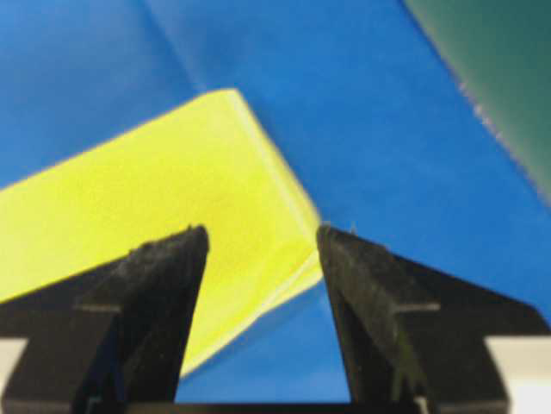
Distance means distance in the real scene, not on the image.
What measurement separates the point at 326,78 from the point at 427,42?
0.270 feet

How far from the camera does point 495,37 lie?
414 mm

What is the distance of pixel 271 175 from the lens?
361 millimetres

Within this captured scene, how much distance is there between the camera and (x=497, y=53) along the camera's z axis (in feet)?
1.34

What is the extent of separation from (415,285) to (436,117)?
0.31 m

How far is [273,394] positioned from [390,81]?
227 mm

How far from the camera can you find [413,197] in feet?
1.19

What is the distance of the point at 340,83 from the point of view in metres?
0.39

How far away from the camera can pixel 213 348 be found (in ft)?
1.05

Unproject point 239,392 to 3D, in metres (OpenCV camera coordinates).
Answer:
(-0.018, 0.100, 0.316)

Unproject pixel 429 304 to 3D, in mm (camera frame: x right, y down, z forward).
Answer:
(25, 14, 88)

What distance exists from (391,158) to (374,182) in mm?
22

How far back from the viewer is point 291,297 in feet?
1.11

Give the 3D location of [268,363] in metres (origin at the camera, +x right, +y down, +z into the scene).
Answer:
(-0.002, 0.085, 0.322)

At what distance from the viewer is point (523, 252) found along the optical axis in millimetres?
351

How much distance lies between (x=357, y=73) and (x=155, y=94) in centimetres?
14.2

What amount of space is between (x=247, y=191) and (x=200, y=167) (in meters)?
0.04

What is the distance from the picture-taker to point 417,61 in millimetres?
403
